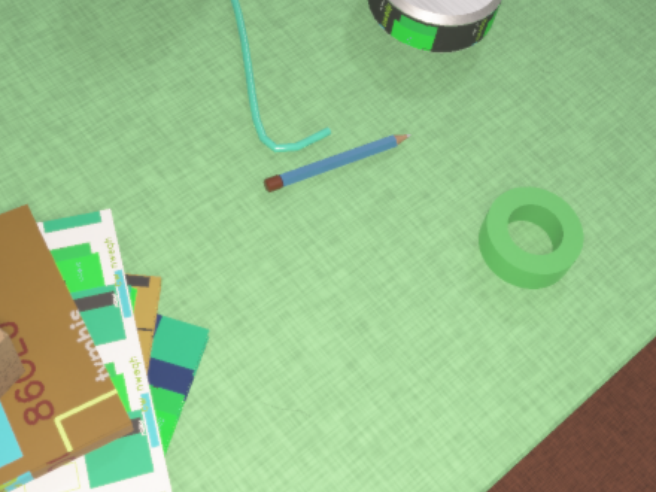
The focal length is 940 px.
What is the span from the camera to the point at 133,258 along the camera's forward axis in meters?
0.503

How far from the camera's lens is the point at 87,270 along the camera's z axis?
46.4 centimetres

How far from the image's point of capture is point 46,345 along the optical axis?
1.421 feet

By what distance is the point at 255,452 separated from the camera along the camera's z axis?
1.517 ft

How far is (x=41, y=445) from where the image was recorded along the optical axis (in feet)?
1.353

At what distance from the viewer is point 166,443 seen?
0.450 m

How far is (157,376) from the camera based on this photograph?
1.523 feet
